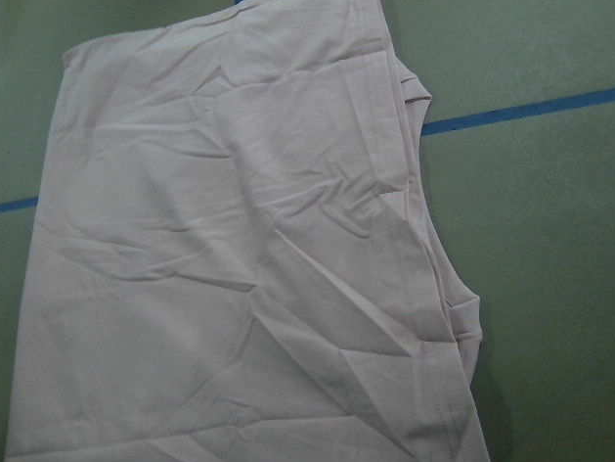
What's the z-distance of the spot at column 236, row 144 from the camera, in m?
0.38 meters
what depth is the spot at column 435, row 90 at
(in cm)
34 centimeters
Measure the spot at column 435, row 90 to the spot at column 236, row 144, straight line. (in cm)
16 centimeters
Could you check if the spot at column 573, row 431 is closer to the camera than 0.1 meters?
no
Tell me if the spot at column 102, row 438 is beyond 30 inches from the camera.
no
